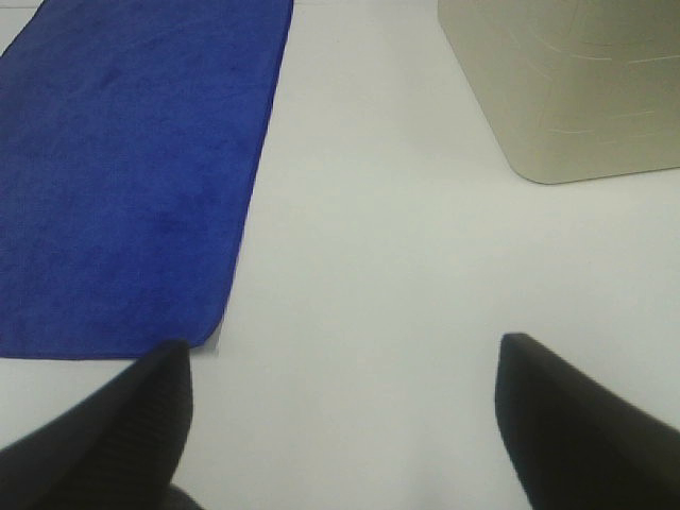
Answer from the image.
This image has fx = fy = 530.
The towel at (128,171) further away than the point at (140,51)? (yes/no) no
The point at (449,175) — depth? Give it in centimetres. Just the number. 35.2
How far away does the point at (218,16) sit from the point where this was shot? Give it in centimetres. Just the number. 44.8
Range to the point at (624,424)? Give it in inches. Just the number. 3.2
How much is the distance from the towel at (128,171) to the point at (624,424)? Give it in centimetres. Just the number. 33.3
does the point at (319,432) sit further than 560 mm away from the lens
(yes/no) no
